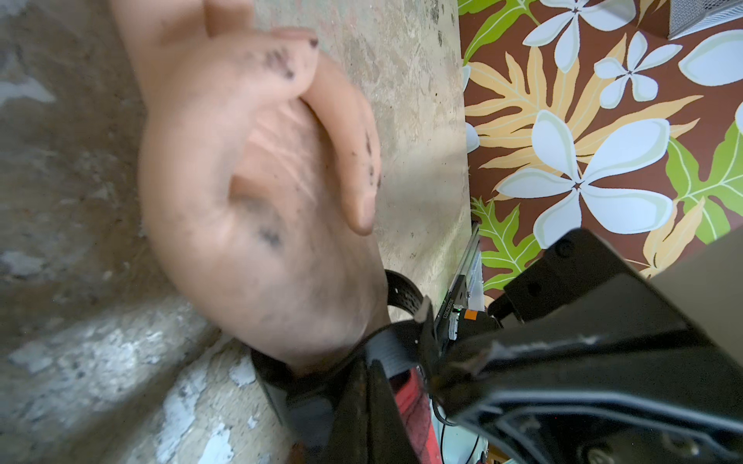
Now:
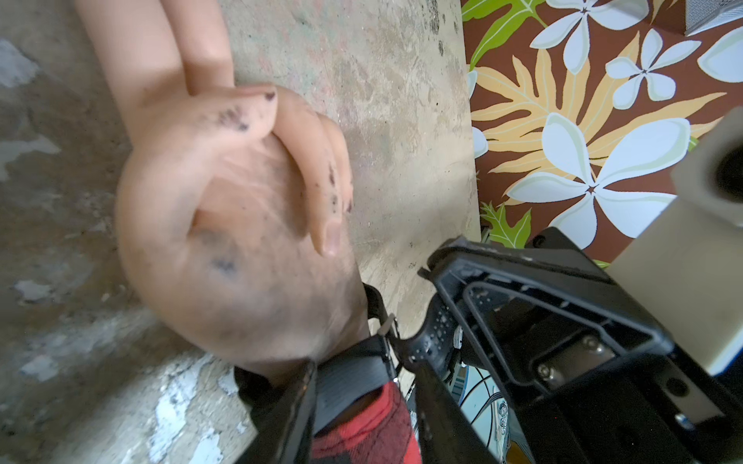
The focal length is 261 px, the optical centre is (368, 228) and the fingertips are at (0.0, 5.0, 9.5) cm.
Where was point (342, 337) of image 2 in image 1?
[369, 322]
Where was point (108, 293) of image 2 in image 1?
[111, 271]
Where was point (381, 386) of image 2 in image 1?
[407, 370]
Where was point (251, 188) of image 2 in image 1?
[280, 155]
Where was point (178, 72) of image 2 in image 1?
[199, 10]
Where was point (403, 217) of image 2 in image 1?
[405, 206]
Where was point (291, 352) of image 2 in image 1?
[326, 338]
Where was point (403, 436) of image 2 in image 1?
[425, 421]
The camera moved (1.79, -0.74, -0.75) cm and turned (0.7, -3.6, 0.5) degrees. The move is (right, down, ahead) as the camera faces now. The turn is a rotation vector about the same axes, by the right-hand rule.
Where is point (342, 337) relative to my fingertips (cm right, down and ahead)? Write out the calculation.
Match in image 1: (369, 322)
Lens distortion: small
Corrected for the turn = (369, 322) rotated by (-0.7, 3.6, -0.5) degrees = (386, 326)
Disparity in x = 386 - 342 = 44 px
Pixels from centre = 386 - 368 = 18 px
Depth = (focal length · move right - pixels from centre · move ahead) / disparity = (261 · 1.79 - 18 · (-0.75)) / 44 = (467.19 - (-13.5)) / 44 = 480.69 / 44 = 10.9 cm
Right of the camera ≈ -1.1 cm
Down from the camera ≈ 4.3 cm
From the fingertips = (right, down, depth) - fingertips = (-1.1, 4.3, 10.9) - (0.0, 5.0, 9.5) = (-1.1, -0.7, 1.4) cm
Between the fingers? no
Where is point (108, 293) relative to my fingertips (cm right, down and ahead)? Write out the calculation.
Match in image 1: (111, 271)
Lens distortion: small
Corrected for the turn = (111, 271) rotated by (-0.7, 3.6, -0.5) degrees = (141, 274)
Disparity in x = 141 - 108 = 33 px
Pixels from centre = 141 - 368 = -227 px
Depth = (focal length · move right - pixels from centre · move ahead) / disparity = (261 · 1.79 - (-227) · (-0.75)) / 33 = (467.19 - 170.25) / 33 = 296.94 / 33 = 9.0 cm
Right of the camera = (x - centre x) · depth / focal length = (108 - 368) · 9.0 / 261 = -9.0 cm
Down from the camera = (y - centre y) · depth / focal length = (293 - 228) · 9.0 / 261 = 2.2 cm
From the fingertips = (right, down, depth) - fingertips = (-9.0, 2.2, 9.0) - (0.0, 5.0, 9.5) = (-9.0, -2.8, -0.5) cm
Between the fingers? no
